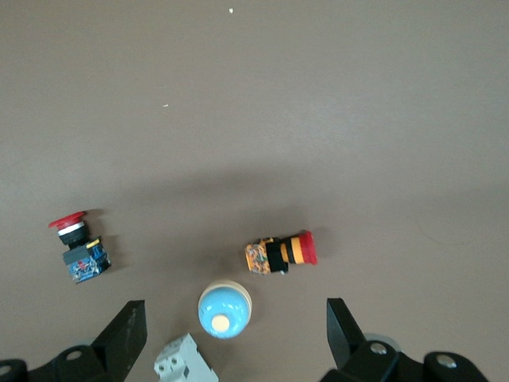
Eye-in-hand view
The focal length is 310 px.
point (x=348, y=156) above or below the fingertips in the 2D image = above
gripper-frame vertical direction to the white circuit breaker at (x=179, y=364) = down
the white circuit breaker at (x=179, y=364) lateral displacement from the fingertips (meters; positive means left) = 0.075
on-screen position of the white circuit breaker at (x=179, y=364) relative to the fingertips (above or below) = below
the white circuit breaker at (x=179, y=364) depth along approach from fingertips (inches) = 6.6
